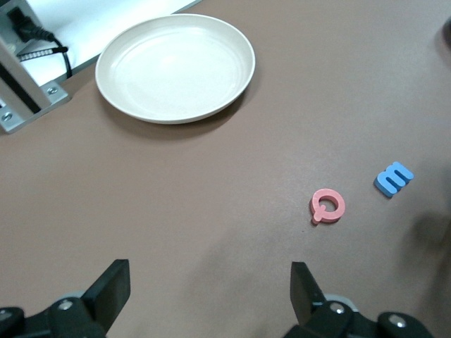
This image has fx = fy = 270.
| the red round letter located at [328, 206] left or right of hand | right |
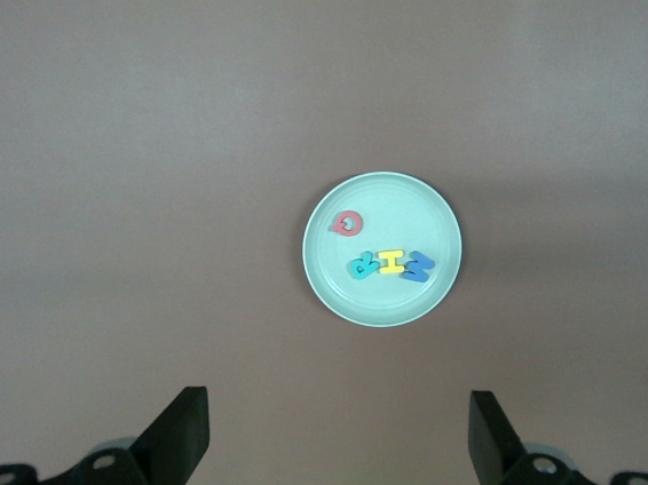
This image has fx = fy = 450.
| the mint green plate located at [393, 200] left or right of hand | right |
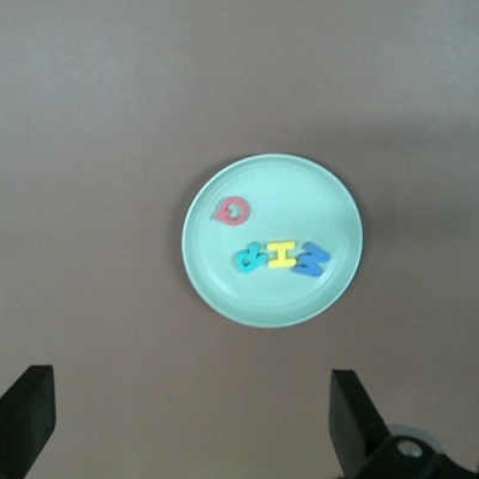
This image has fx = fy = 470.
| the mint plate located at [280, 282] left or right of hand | right |
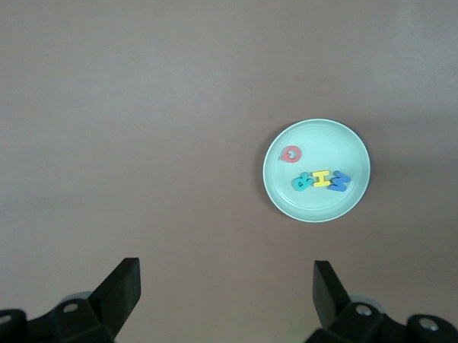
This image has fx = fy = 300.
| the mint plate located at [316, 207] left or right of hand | right |
